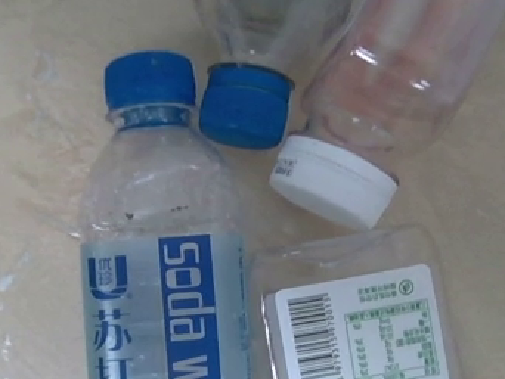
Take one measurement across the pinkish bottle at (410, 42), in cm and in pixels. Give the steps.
True span ≈ 3.8 cm
Edge pixels: (360, 13), (471, 78)
Apparent span = √((471 - 360)² + (78 - 13)²) = 129 px
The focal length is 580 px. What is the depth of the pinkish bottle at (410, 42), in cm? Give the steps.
Distance = focal length × true span / apparent span = 580 × 3.8 / 129 = 17.1 cm
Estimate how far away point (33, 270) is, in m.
0.237
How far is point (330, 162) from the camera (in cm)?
18.2
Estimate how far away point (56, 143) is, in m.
0.237
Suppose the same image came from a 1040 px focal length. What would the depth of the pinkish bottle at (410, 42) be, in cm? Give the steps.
Distance = focal length × true span / apparent span = 1040 × 3.8 / 129 = 30.6 cm
